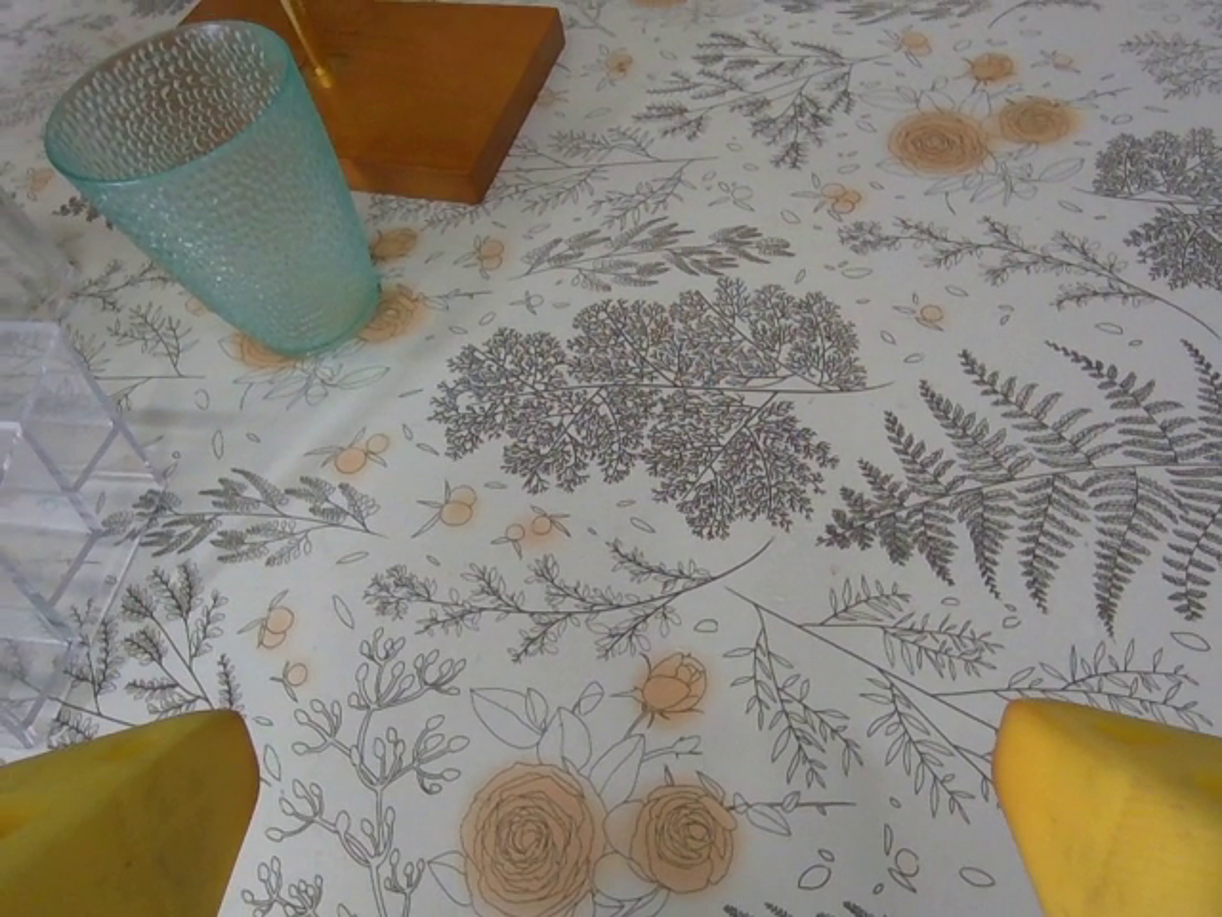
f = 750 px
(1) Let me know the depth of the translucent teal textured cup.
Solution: I'd say 26.0 centimeters.
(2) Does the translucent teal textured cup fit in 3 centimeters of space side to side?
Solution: No.
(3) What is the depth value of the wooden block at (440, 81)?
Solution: It's roughly 34.7 centimeters from the lens.
